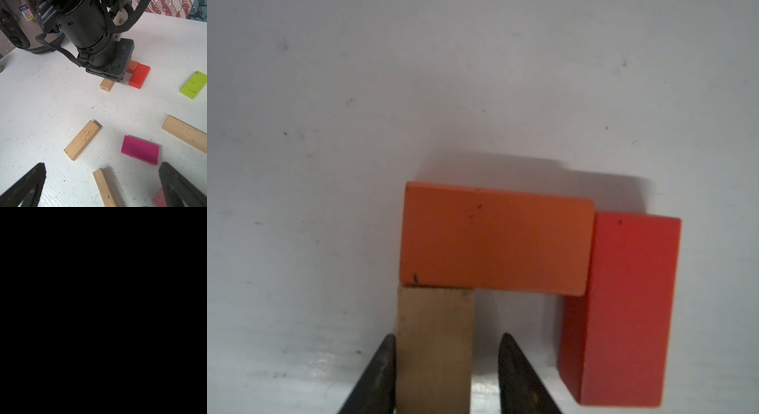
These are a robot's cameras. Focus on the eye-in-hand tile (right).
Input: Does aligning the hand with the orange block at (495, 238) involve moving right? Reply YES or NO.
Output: YES.
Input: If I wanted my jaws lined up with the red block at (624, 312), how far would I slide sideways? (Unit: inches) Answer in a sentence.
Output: The side offset from the fingertips to the red block at (624, 312) works out to 2.2 inches right.
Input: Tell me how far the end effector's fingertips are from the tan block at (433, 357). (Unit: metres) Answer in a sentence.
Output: The separation between the fingertips and the tan block at (433, 357) measures 0.016 metres.
